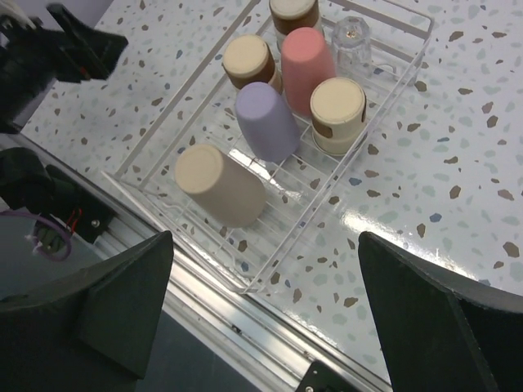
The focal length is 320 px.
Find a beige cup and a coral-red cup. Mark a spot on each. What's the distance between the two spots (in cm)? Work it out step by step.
Beige cup: at (222, 187), depth ≈ 35.8 cm
Coral-red cup: at (307, 63), depth ≈ 38.3 cm
Offset across the image ≈ 17.9 cm
Depth offset = 38.3 − 35.8 = 2.5 cm
Straight-line distance = √(offset across the image² + depth offset²) = √(17.9² + 2.5²) = 18.1 cm
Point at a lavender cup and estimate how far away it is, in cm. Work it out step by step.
Location: (270, 128)
Edge pixels: (242, 133), (289, 110)
Span in pixels = √((289 − 242)² + (133 − 110)²) = 52 px
Actual span ≈ 6.6 cm
Depth = focal length × actual span ÷ span in pixels = 320 × 6.6 ÷ 52 = 40.6 cm
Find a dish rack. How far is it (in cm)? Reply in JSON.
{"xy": [242, 257], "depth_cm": 49.6}
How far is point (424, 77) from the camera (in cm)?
49.8
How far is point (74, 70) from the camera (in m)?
0.43
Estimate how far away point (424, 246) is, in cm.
43.7
